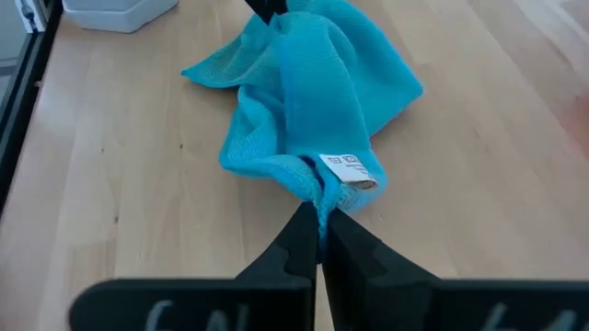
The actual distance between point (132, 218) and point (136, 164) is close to 0.049 m.
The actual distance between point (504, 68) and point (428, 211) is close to 0.180 m.
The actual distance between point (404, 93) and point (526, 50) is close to 0.175 m.
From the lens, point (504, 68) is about 0.290 m away.
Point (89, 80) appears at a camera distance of 0.304 m.
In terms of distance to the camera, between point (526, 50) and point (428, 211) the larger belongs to point (526, 50).
